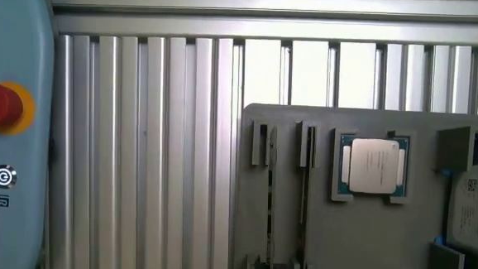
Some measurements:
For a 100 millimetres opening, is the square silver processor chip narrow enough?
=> Yep.
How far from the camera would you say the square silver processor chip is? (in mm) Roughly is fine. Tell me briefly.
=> Maybe 251 millimetres.
